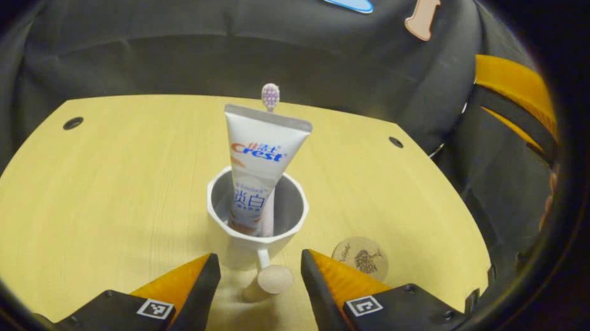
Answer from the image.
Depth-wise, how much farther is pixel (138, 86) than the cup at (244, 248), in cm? It's 27.0 centimetres farther away.
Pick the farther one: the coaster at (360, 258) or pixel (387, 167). It would be pixel (387, 167).
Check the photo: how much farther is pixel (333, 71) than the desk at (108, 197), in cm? 35.1 centimetres, approximately.
